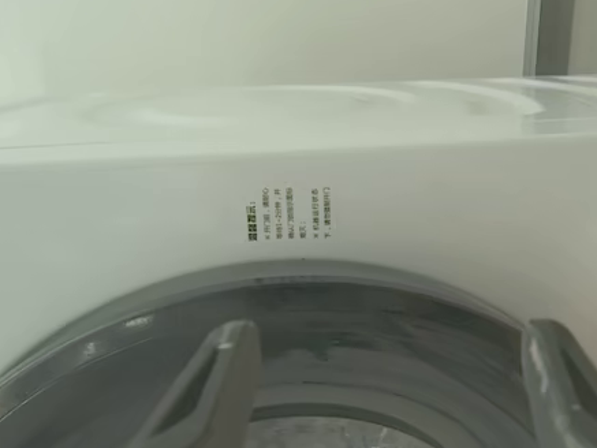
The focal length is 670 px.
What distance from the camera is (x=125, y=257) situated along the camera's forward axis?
309 mm

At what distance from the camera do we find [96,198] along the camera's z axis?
0.30 meters

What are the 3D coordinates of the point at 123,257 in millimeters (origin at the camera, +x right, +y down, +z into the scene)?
(-75, 15, 309)

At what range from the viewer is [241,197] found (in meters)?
0.30

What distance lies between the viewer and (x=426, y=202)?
0.998 ft

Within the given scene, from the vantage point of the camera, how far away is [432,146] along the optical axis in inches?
11.59

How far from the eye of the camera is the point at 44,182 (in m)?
0.30

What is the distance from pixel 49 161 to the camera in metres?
0.30

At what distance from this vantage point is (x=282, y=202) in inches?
11.83

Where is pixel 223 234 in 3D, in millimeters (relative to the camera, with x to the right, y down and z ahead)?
(-32, 5, 305)

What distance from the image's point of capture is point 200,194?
299 millimetres

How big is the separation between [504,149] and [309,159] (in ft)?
0.29

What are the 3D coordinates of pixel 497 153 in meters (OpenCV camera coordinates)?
(0.089, -0.032, 0.296)
